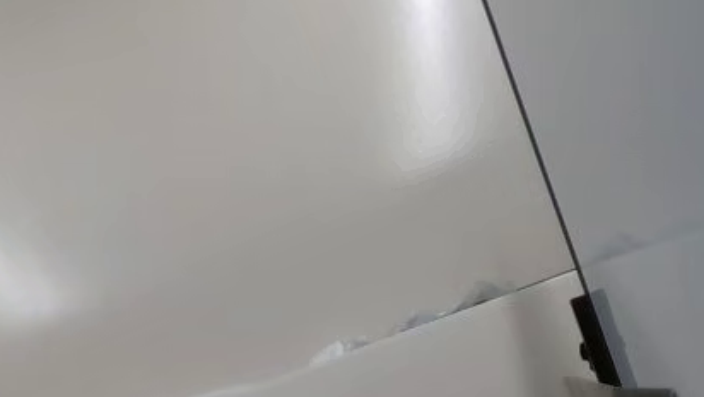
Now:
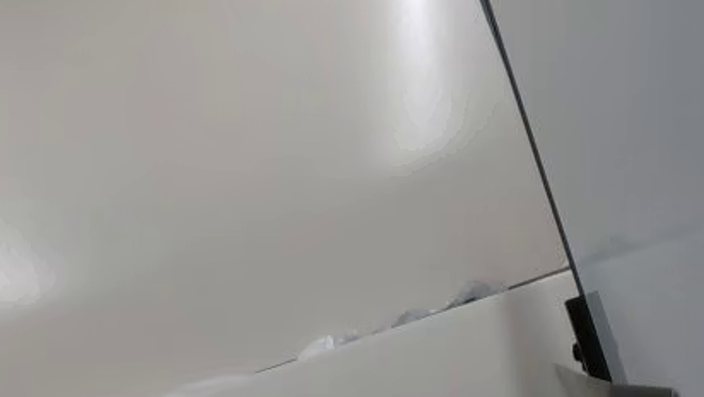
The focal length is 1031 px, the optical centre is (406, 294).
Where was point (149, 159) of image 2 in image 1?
[159, 170]
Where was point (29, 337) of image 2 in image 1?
[43, 350]
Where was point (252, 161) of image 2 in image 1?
[260, 169]
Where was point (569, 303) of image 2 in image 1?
[575, 302]
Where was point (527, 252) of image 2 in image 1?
[535, 253]
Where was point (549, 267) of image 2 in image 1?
[557, 268]
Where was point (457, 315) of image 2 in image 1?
[466, 318]
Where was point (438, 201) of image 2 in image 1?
[447, 204]
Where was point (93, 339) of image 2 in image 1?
[106, 351]
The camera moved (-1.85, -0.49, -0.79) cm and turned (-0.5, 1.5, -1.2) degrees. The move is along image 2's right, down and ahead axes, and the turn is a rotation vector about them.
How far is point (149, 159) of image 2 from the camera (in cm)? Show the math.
Match in image 1: (159, 170)
Lens distortion: small
With the camera's turn undone = (159, 170) rotated by (0.5, -1.5, 1.2) degrees = (133, 155)
Disparity in x = 133 - 149 = -16 px
Pixels from centre = 133 - 406 = -273 px
Depth = (focal length * move right - pixels from centre * move ahead) / disparity = (1031 * (-1.85) - (-273) * (-0.79)) / (-16) = (-1907.35 - 215.67) / (-16) = -2123.02 / (-16) = 132.7 cm
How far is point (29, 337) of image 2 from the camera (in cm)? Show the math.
Match in image 1: (43, 350)
Lens distortion: small
With the camera's turn undone = (43, 350) rotated by (0.5, -1.5, 1.2) degrees = (12, 334)
Disparity in x = 12 - 29 = -17 px
Pixels from centre = 12 - 406 = -394 px
Depth = (focal length * move right - pixels from centre * move ahead) / disparity = (1031 * (-1.85) - (-394) * (-0.79)) / (-17) = (-1907.35 - 311.26) / (-17) = -2218.61 / (-17) = 130.5 cm
